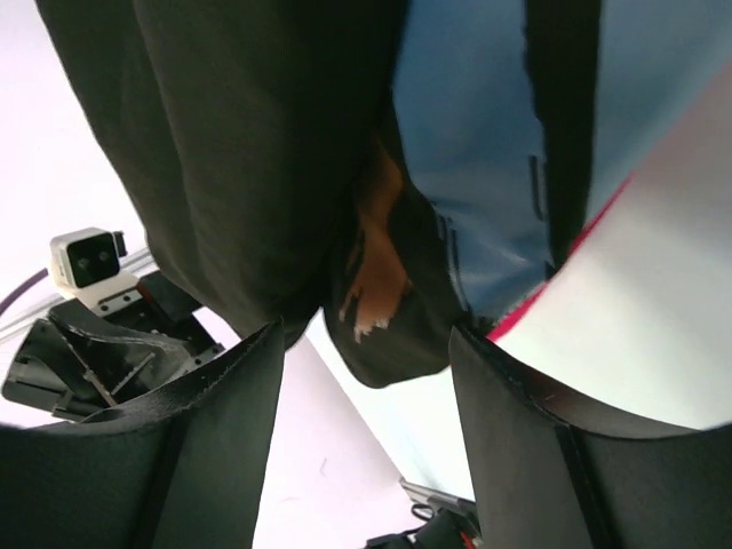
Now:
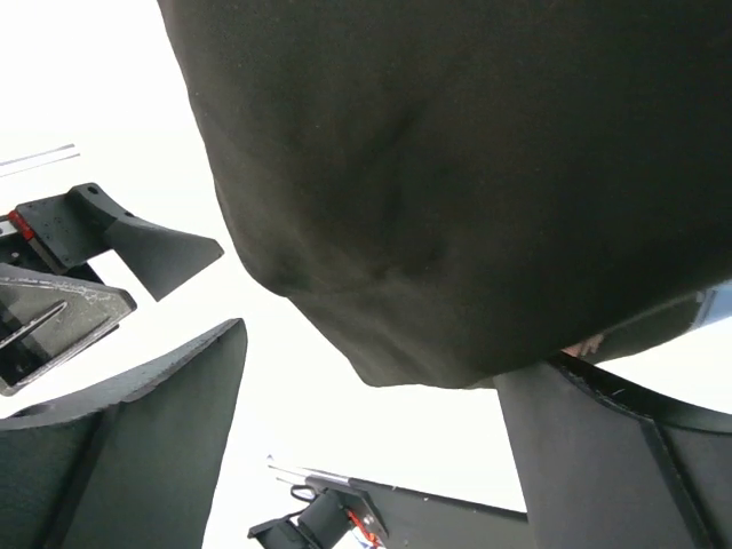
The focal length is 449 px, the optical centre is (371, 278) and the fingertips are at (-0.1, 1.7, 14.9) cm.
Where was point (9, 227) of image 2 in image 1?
[137, 294]
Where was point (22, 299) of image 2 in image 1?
[131, 351]
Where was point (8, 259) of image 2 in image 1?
[136, 318]
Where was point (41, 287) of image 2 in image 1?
[137, 343]
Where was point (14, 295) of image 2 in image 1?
[126, 349]
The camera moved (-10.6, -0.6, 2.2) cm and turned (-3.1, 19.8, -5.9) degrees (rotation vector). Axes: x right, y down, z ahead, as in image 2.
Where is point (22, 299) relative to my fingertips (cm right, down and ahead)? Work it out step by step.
Match in image 1: (131, 351)
Lens distortion: small
With the camera's turn undone = (131, 351) rotated by (3.1, -19.8, 5.9) degrees = (-131, 303)
Shift in x = -131 - 22 = -153 px
Pixels from centre = -131 - 371 = -502 px
Depth = (focal length · move right - pixels from centre · move ahead) / shift = (449 · (-10.6) - (-502) · 2.2) / (-153) = (-4759.4 - (-1104.4)) / (-153) = -3655 / (-153) = 23.9 cm
Right of the camera ≈ -18.9 cm
Down from the camera ≈ 1.1 cm
From the fingertips = (right, down, depth) - fingertips = (-18.9, 1.1, 23.9) - (-0.1, 1.7, 14.9) = (-18.8, -0.6, 9.0) cm
Would closing now pinch that exact spot? no
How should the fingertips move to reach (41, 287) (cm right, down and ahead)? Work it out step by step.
Match in image 1: (137, 343)
Lens distortion: small
With the camera's turn undone = (137, 343) rotated by (3.1, -19.8, 5.9) degrees = (-120, 293)
Shift in x = -120 - 41 = -161 px
Pixels from centre = -120 - 371 = -491 px
Depth = (focal length · move right - pixels from centre · move ahead) / shift = (449 · (-10.6) - (-491) · 2.2) / (-161) = (-4759.4 - (-1080.2)) / (-161) = -3679.2 / (-161) = 22.9 cm
Right of the camera ≈ -17.1 cm
Down from the camera ≈ 0.5 cm
From the fingertips = (right, down, depth) - fingertips = (-17.1, 0.5, 22.9) - (-0.1, 1.7, 14.9) = (-17.0, -1.2, 8.0) cm
Would closing now pinch that exact spot? no
